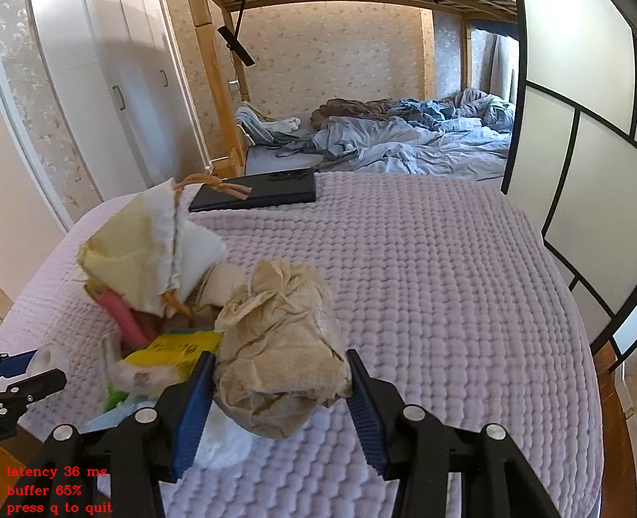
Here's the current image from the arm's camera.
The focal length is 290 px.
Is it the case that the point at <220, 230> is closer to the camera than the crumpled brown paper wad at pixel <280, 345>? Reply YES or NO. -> NO
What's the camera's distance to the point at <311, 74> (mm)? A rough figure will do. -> roughly 2219 mm
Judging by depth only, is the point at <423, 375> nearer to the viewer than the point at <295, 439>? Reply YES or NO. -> NO
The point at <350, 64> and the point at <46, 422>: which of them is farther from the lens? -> the point at <350, 64>
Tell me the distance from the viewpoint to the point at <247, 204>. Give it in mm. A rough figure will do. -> roughly 348 mm
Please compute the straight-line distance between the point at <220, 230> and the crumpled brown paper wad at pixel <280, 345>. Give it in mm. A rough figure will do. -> roughly 255 mm
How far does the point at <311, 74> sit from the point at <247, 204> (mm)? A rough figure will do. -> roughly 2431 mm
